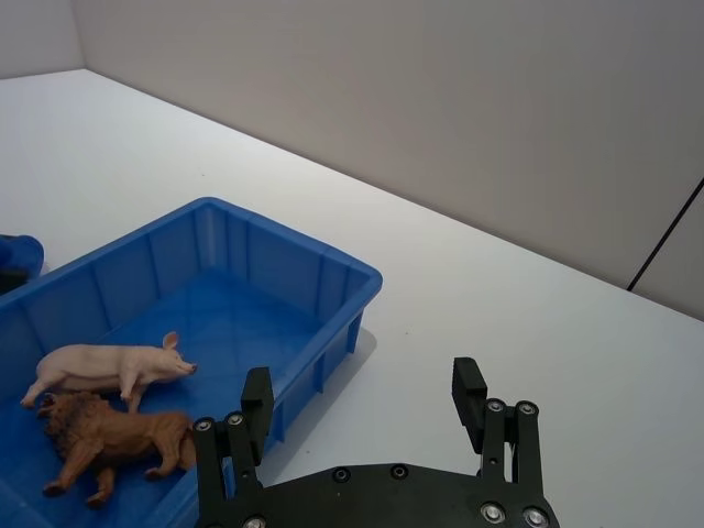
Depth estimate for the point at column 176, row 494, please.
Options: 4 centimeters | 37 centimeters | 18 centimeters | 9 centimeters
18 centimeters
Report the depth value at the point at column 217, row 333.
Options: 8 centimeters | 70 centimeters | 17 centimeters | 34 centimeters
34 centimeters
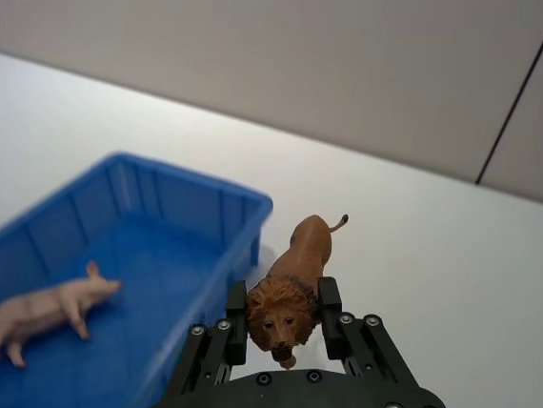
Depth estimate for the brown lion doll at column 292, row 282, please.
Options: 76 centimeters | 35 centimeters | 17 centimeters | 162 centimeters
17 centimeters
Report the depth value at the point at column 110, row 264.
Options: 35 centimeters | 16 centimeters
35 centimeters
